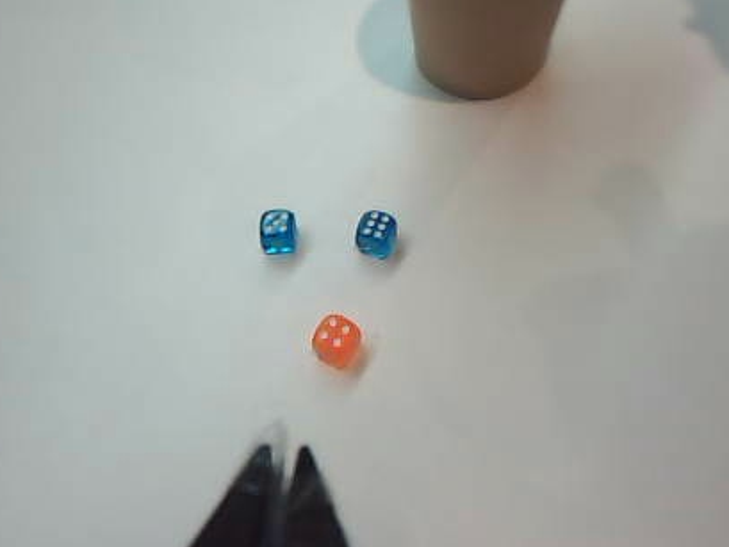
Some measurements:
The orange die located at x=339, y=342 is located 15 cm from the end effector's fingertips.
